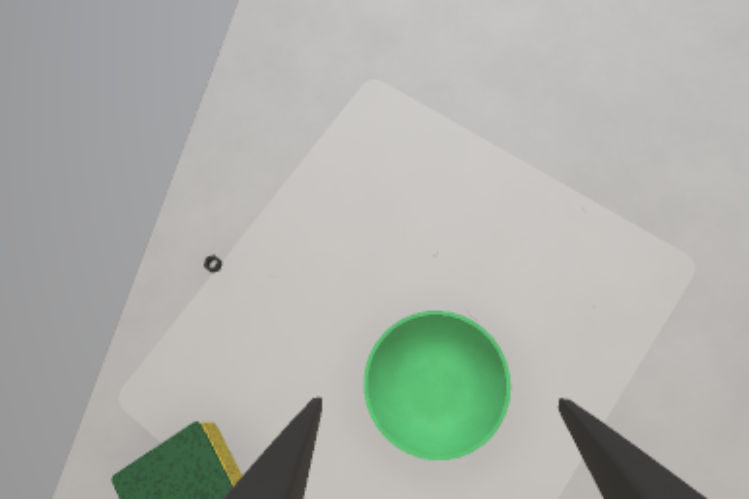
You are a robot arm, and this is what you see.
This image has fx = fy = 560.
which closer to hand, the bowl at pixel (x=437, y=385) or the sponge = The bowl
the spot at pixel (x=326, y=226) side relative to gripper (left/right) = Left
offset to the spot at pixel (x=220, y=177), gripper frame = 16.8 cm left / 4.4 cm up / 34.4 cm forward
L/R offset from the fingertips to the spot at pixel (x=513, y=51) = 9.6 cm right
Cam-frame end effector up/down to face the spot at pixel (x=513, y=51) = Up
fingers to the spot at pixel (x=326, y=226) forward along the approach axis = 31.1 cm
